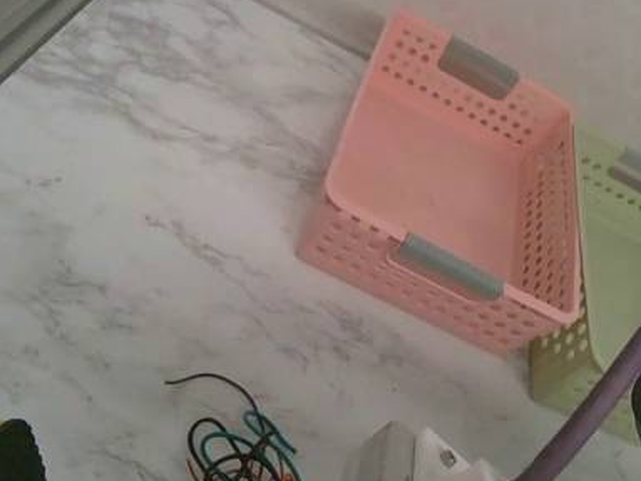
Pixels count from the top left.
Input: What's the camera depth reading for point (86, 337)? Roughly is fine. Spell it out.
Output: four hundred four millimetres
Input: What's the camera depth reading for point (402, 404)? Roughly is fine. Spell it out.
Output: four hundred sixty-three millimetres
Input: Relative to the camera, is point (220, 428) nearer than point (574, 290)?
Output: yes
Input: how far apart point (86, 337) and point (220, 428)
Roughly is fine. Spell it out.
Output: ninety-nine millimetres
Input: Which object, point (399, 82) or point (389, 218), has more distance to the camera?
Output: point (399, 82)
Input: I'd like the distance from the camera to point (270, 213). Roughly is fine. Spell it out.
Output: five hundred twenty-three millimetres
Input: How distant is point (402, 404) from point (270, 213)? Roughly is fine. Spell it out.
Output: one hundred eighty millimetres
